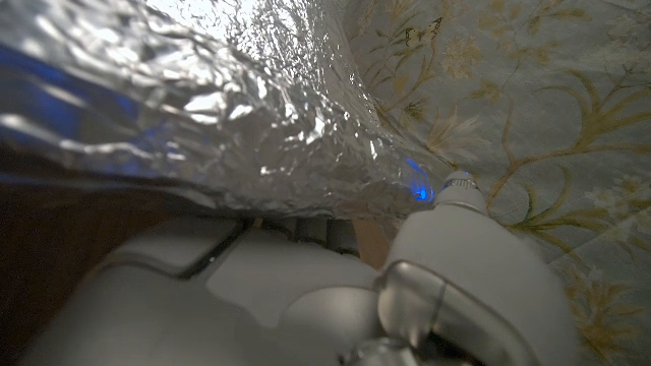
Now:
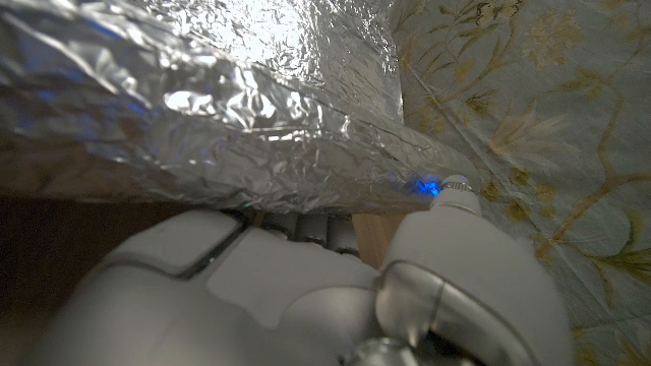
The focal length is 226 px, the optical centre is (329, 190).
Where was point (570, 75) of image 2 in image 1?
[477, 85]
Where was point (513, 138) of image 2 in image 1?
[443, 137]
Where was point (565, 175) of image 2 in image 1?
[482, 163]
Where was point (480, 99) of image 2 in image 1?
[415, 106]
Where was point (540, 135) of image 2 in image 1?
[462, 133]
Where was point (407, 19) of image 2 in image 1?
[350, 41]
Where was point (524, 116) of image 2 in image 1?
[449, 119]
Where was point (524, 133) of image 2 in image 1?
[450, 132]
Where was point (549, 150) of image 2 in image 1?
[470, 145]
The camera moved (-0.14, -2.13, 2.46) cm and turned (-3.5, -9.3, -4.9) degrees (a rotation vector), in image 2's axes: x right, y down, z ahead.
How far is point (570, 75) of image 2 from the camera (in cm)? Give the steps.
Same point in image 1: (477, 85)
Lens distortion: small, but non-square pixels can throw off triangulation
Depth by eye: about 34.2 cm
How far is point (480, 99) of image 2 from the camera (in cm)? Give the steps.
Same point in image 1: (415, 106)
Lens distortion: small
Corrected for the turn = (415, 106) rotated by (3.5, 9.3, 4.9) degrees = (472, 92)
Parallax in x = 472 - 480 = -8 px, too small to triangulate
Depth by eye: about 43.3 cm
